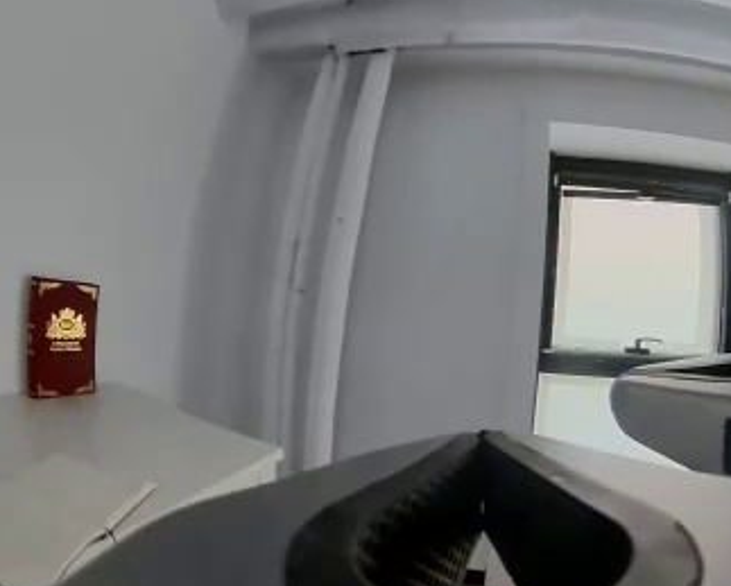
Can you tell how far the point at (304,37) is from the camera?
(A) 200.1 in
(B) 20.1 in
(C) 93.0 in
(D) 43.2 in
D
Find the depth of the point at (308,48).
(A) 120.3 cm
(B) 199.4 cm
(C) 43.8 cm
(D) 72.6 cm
A
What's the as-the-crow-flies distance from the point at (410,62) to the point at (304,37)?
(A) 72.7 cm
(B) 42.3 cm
B
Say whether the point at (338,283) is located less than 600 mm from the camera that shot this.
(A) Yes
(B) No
B
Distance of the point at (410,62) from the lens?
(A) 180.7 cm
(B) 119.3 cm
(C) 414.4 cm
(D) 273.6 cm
B
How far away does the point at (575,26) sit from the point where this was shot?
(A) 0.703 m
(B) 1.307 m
A
